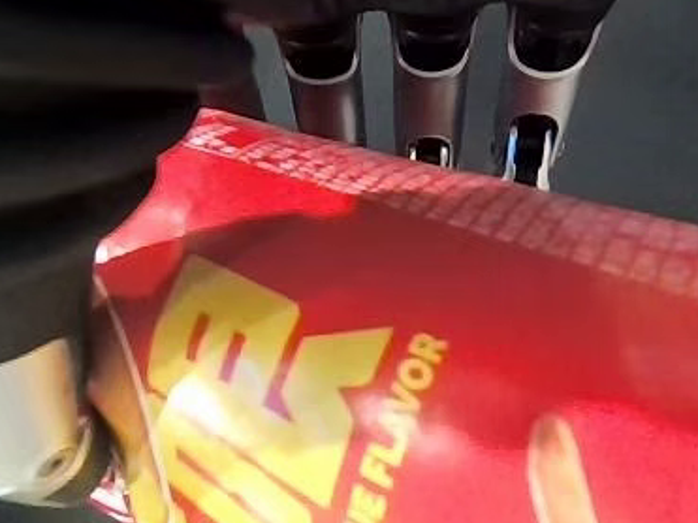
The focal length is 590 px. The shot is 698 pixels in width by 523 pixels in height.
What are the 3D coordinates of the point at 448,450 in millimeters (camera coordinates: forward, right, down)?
(73, 12, 24)

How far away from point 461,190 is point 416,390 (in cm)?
3.5

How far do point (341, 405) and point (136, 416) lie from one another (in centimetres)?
3.5

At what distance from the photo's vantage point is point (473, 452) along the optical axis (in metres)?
0.072

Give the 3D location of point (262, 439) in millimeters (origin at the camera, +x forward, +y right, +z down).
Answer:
(83, -12, 25)

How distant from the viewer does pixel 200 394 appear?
0.288ft

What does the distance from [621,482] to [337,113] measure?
0.330 feet

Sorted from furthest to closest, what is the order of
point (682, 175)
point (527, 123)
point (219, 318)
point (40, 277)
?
point (682, 175), point (527, 123), point (219, 318), point (40, 277)

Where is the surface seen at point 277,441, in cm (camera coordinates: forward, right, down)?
(8.2, -1.0, 2.5)

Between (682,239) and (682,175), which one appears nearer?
(682,239)

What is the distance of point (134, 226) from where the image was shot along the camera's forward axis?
101 millimetres

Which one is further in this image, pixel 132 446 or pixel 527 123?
pixel 527 123

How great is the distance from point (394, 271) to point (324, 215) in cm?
1.6

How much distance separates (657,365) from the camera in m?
0.070

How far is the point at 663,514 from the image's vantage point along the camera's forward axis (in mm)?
65

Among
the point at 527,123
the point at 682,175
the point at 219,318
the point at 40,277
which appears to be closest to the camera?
the point at 40,277

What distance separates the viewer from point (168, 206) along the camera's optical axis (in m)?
0.102

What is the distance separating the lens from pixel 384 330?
3.19 inches

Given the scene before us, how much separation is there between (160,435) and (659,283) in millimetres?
75

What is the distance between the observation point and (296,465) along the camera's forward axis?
0.263 ft

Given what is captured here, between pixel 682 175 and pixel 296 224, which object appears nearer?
pixel 296 224

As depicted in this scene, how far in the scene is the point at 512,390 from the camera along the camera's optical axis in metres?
0.074
